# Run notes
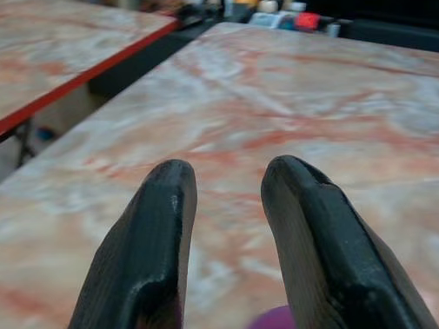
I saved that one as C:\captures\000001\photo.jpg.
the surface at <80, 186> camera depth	35.9cm.
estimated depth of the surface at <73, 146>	41.3cm.
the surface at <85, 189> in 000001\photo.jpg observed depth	35.4cm.
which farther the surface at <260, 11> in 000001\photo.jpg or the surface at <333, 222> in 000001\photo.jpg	The surface at <260, 11> in 000001\photo.jpg.
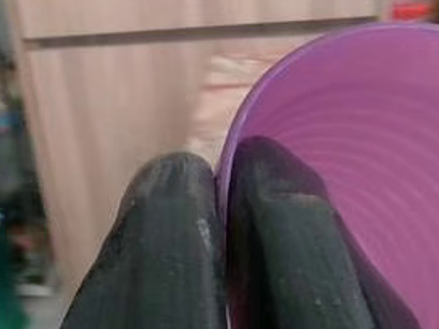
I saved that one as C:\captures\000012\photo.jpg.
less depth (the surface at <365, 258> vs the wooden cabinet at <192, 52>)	The surface at <365, 258>.
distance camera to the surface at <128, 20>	95.1cm.
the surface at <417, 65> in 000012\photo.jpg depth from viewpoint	12.5cm.
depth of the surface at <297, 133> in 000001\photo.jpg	45.2cm.
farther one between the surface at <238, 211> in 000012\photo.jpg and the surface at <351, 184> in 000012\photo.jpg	The surface at <351, 184> in 000012\photo.jpg.
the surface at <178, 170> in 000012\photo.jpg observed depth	8.3cm.
